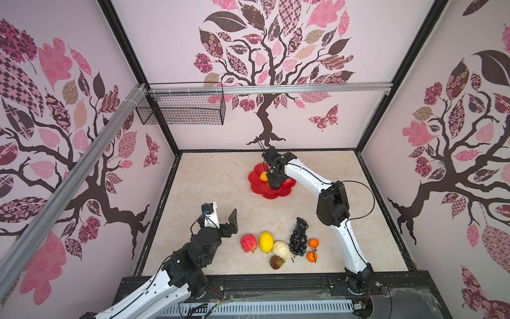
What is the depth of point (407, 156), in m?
0.879
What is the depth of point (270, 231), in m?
0.909
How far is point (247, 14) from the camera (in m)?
0.730
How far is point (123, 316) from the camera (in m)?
0.461
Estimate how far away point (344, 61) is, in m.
0.874
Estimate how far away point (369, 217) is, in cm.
57.8
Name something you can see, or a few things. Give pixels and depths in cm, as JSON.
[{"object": "brown green fig", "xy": [276, 262], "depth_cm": 77.3}, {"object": "red pomegranate fruit", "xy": [249, 243], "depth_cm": 80.7}, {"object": "white slotted cable duct", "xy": [344, 308], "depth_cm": 71.2}, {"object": "black grape bunch", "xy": [298, 241], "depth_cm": 84.1}, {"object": "black wire mesh basket", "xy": [179, 102], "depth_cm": 95.2}]
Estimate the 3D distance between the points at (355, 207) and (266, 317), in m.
0.639
